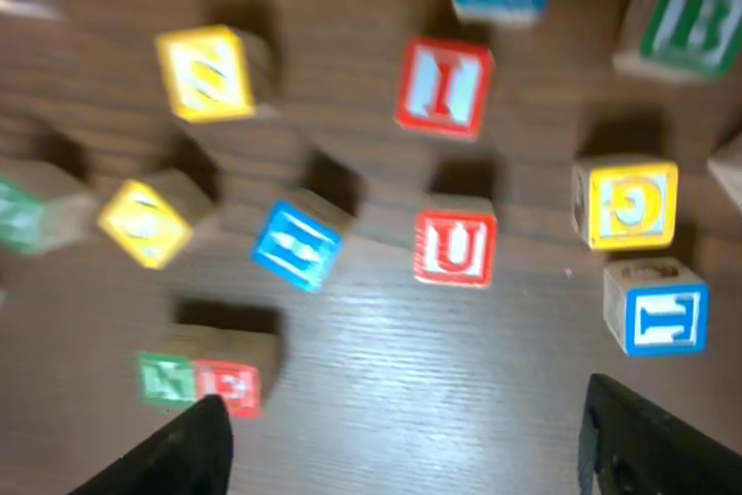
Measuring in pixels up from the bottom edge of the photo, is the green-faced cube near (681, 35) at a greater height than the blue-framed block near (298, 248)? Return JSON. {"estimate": "yes"}
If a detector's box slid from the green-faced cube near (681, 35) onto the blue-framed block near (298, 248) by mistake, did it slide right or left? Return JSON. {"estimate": "left"}
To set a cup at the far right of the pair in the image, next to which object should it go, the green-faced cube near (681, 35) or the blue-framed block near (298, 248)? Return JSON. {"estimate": "the green-faced cube"}
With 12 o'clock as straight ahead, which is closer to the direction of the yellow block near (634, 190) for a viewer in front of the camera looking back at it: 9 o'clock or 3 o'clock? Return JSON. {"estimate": "9 o'clock"}
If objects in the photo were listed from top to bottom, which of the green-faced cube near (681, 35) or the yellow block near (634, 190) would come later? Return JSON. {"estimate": "the yellow block"}
